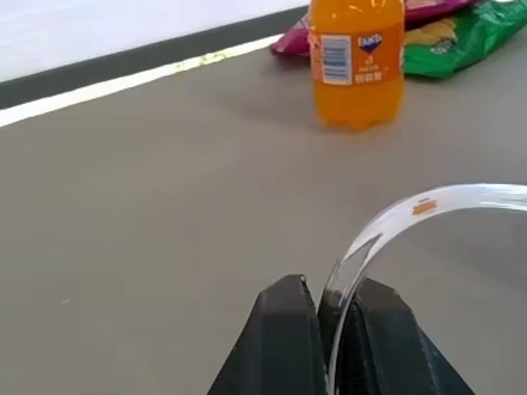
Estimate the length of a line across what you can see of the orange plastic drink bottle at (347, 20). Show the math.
Real size: about 5.8 cm
Endpoints: (309, 21), (403, 20)
Apparent size = sqrt((403 - 309)^2 + (21 - 20)^2) = 94 px
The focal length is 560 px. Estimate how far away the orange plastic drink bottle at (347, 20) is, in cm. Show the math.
Distance from the camera = focal length * real size / apparent size = 560 * 5.8 / 94 = 34.6 cm
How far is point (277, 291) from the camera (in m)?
0.083
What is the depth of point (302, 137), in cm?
37.7
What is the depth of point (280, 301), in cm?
8.0
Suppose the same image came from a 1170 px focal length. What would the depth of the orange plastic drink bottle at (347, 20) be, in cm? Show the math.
Distance from the camera = focal length * real size / apparent size = 1170 * 5.8 / 94 = 72.2 cm
